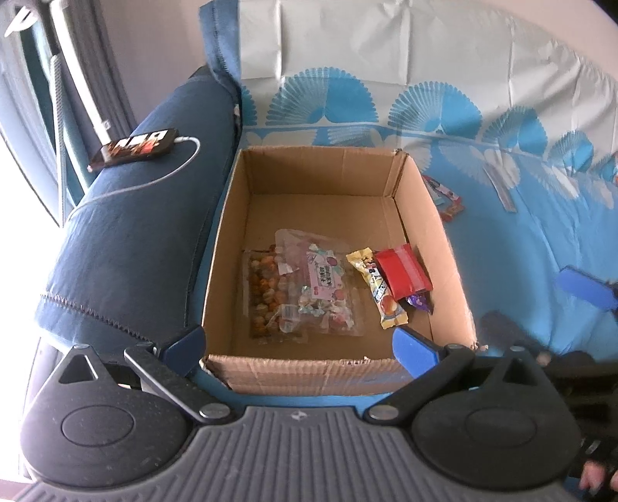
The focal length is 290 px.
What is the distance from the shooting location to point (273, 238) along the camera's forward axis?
0.457 meters

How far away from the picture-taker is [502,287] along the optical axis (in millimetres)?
425

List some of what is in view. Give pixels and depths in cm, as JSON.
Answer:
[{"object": "navy armrest", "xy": [128, 239], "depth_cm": 31.0}, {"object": "red packet", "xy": [404, 276], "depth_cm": 37.9}, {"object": "cardboard box", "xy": [421, 216], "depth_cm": 40.6}, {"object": "yellow wrapper", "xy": [381, 294], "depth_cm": 37.1}]

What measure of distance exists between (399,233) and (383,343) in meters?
0.193

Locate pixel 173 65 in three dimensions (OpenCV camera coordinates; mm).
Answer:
(-418, -630, 717)

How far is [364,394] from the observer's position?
0.331 meters

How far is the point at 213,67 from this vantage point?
58.0 centimetres

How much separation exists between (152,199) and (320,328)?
0.282 m

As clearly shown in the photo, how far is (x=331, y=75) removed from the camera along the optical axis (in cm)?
59.2

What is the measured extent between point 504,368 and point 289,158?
1.457 feet

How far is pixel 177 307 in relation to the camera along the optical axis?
35.1 centimetres

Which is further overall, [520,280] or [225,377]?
[520,280]

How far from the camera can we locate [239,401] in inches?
13.24

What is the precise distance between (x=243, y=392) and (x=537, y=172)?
92.4cm

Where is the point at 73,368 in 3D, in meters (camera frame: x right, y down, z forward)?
(-0.078, 0.038, 0.070)

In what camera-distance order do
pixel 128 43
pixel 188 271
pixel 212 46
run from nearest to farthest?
pixel 188 271
pixel 212 46
pixel 128 43

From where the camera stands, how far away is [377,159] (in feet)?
1.479
